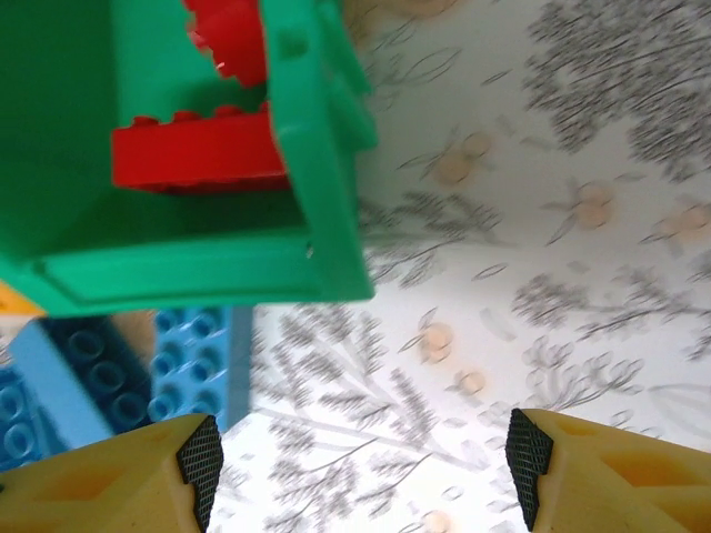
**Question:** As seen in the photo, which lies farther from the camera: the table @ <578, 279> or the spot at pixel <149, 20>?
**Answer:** the spot at pixel <149, 20>

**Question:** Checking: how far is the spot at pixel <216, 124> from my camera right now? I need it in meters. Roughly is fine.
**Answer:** 0.14 m

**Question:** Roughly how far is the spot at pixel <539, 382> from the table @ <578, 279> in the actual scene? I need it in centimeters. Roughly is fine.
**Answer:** 4 cm

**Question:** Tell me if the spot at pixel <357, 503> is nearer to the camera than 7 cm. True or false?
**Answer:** false

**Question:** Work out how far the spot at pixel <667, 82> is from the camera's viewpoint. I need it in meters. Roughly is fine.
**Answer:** 0.13 m

